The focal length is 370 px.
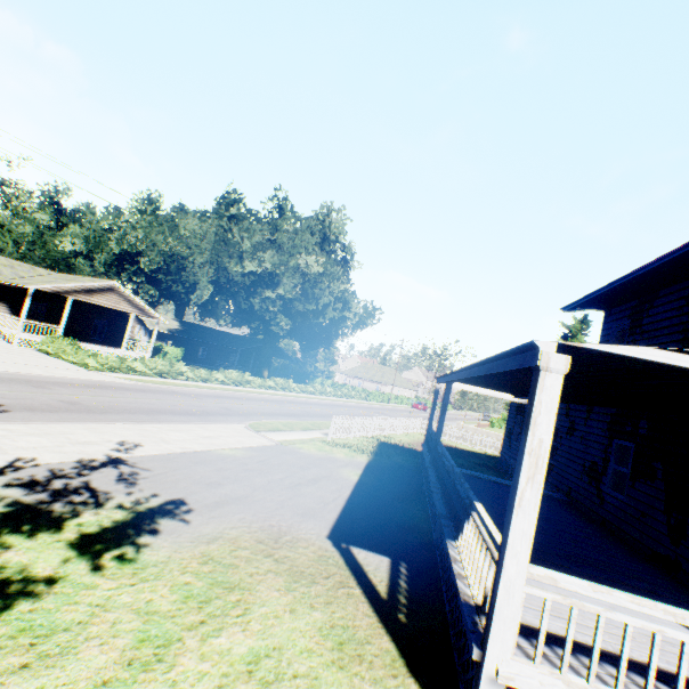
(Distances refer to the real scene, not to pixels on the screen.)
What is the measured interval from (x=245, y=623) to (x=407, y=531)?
5413 mm

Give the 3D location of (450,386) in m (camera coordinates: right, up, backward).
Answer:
(4.00, -1.58, -13.71)

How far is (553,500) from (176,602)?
485 inches

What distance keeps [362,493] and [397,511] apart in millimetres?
1377

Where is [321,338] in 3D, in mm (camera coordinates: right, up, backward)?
(-2967, 781, -47023)

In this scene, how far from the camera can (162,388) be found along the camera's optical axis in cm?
2352

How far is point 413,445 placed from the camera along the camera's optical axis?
23.7 meters

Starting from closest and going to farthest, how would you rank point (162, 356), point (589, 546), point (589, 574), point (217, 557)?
1. point (217, 557)
2. point (589, 574)
3. point (589, 546)
4. point (162, 356)

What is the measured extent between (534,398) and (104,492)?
8476mm

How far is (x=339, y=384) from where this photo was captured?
6365cm

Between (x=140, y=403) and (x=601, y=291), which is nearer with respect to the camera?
(x=601, y=291)

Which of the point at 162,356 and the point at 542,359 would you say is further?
the point at 162,356

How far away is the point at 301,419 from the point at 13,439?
16.1 m

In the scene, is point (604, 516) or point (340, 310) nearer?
point (604, 516)

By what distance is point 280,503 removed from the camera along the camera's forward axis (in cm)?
925

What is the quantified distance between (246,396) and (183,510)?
2236 cm

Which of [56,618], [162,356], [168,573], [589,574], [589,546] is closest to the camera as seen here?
[56,618]

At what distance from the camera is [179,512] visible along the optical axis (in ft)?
25.0

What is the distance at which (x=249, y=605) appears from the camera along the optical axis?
17.4 feet

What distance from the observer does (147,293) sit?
2241 inches

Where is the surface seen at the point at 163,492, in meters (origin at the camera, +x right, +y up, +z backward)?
(-4.13, -3.38, -8.42)

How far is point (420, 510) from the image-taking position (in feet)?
36.6

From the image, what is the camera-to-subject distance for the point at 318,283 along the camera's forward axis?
38.2 meters
